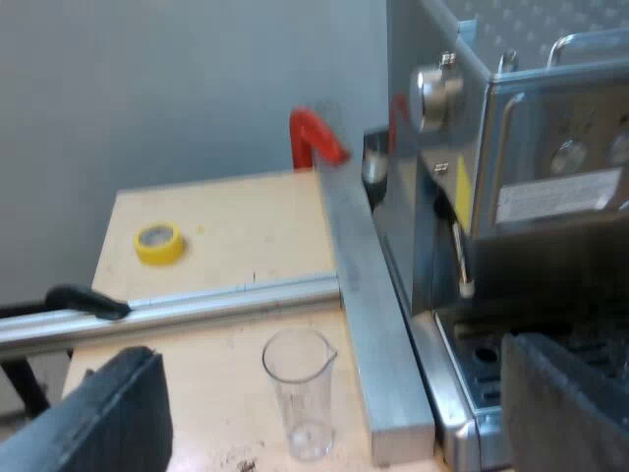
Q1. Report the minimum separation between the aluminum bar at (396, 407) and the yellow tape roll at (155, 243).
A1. 17.4 centimetres

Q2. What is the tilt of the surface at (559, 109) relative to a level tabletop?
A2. 86°

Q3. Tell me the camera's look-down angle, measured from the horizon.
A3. 39°

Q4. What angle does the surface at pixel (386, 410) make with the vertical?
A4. 89°

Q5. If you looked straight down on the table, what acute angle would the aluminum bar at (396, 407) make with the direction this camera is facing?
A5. 2°

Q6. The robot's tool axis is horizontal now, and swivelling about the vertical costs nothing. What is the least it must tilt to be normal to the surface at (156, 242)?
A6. 90°

